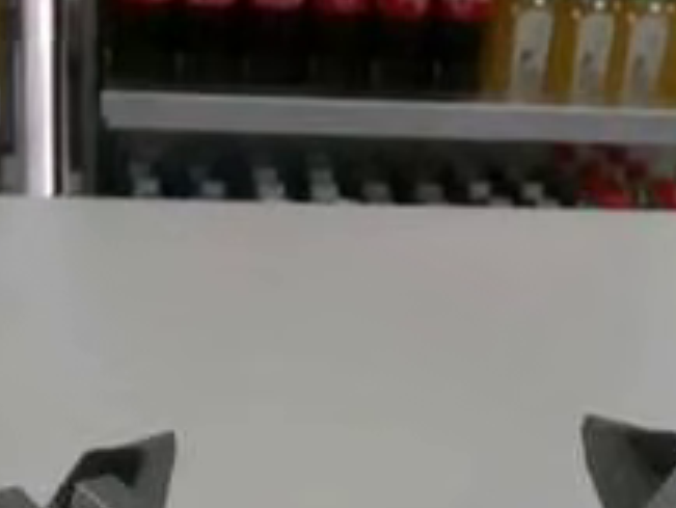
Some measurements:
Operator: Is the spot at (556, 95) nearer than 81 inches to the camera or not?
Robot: Yes
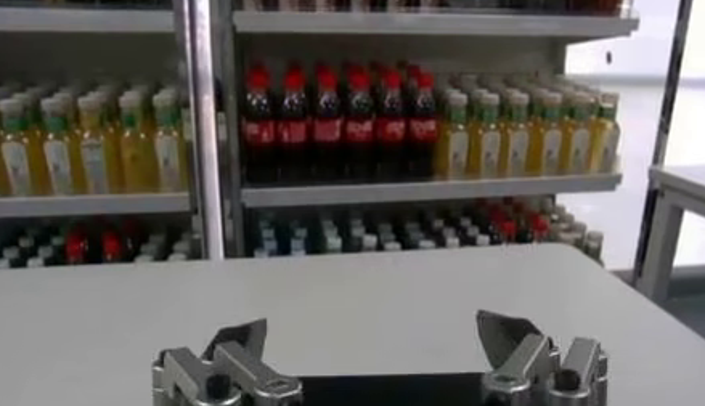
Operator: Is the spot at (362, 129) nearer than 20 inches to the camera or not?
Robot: No
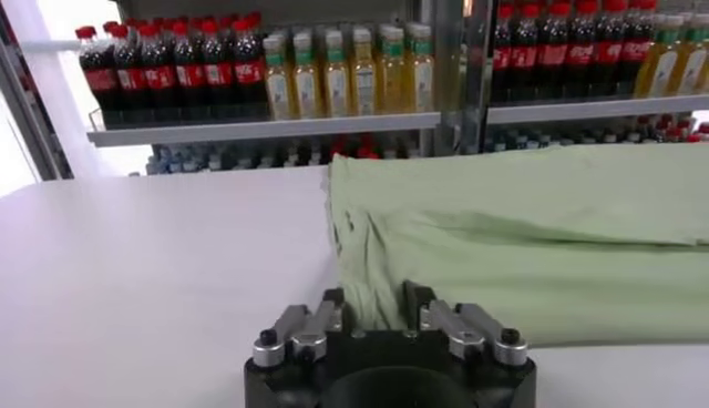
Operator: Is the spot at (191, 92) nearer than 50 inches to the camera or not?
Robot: Yes
